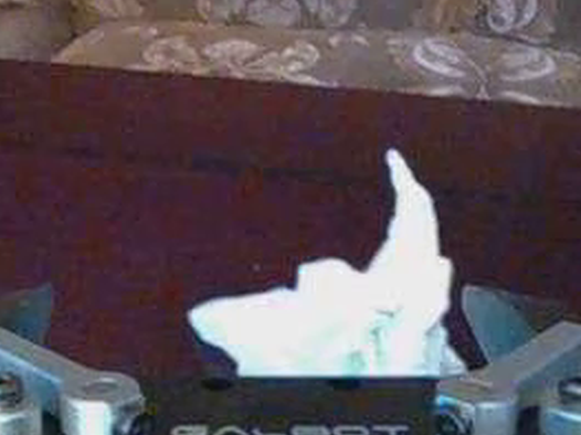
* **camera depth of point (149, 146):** 0.37 m
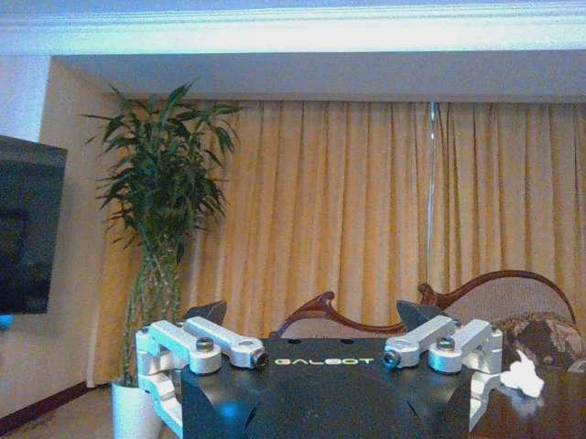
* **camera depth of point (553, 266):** 2.53 m
